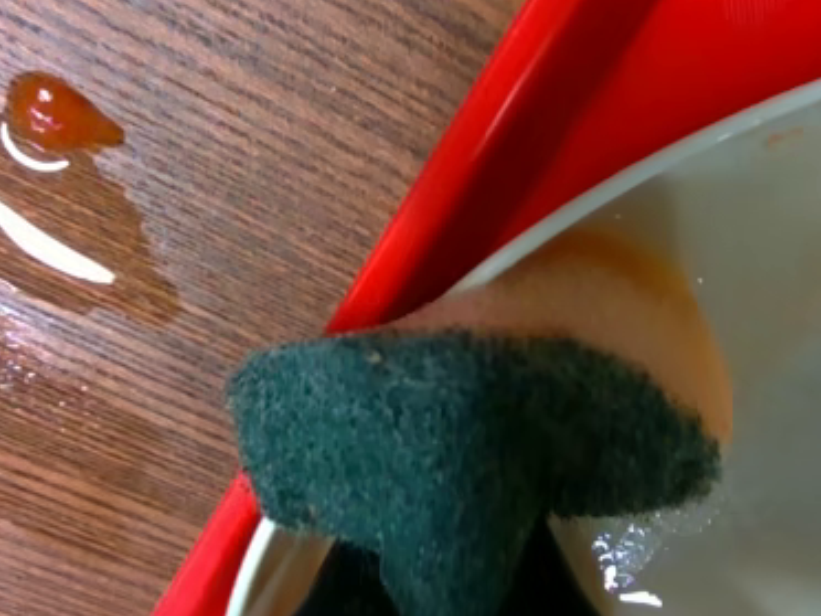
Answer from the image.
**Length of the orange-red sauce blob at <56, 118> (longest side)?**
approx. 0.5 in

